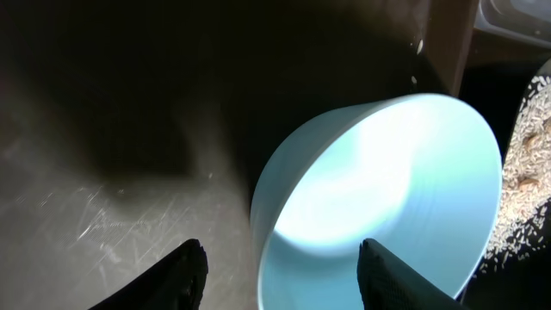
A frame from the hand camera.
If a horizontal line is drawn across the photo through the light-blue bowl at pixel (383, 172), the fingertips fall below it.
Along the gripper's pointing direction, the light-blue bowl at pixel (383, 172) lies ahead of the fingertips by 6 centimeters.
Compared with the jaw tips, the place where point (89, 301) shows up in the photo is lower.
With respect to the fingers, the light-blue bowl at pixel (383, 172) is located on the right.
